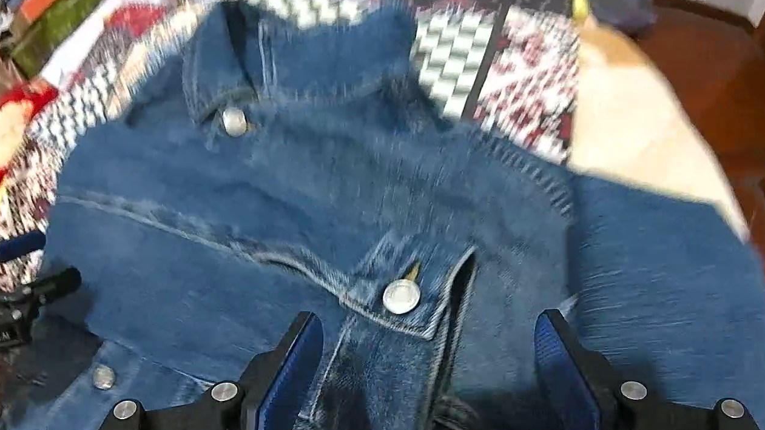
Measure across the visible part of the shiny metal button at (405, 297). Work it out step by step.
True size: about 1.7 cm
Edge pixels: (383, 297), (420, 297)
Size in the image = 420 - 383 = 37 px
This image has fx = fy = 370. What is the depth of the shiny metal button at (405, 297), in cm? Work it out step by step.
Distance from the camera = focal length * true size / size in the image = 370 * 1.7 / 37 = 17.0 cm
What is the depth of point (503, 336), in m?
0.17
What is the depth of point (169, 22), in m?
0.34
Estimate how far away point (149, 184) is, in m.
0.23
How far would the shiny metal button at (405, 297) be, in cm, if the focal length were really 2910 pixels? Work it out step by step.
Distance from the camera = focal length * true size / size in the image = 2910 * 1.7 / 37 = 133.7 cm
